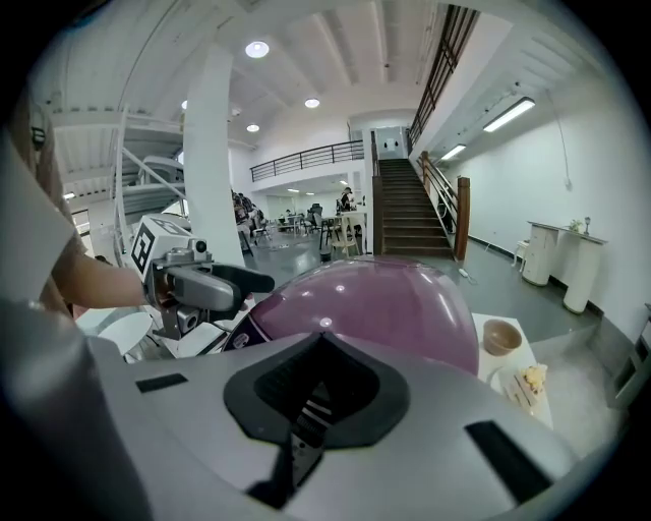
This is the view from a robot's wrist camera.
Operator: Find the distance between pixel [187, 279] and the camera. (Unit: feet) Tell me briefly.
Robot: The range from the camera to pixel [187, 279] is 0.4 feet.
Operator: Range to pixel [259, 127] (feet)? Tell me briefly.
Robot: Pixel [259, 127] appears at a camera distance of 19.6 feet.
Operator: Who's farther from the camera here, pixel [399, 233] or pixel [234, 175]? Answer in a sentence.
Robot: Comparing pixel [234, 175] and pixel [399, 233], the more distant object is pixel [234, 175].
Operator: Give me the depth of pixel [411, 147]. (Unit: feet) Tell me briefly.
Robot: The depth at pixel [411, 147] is 14.6 feet.
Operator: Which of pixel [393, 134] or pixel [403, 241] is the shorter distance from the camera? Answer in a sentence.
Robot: Checking pixel [393, 134] against pixel [403, 241], the one with less depth is pixel [403, 241].
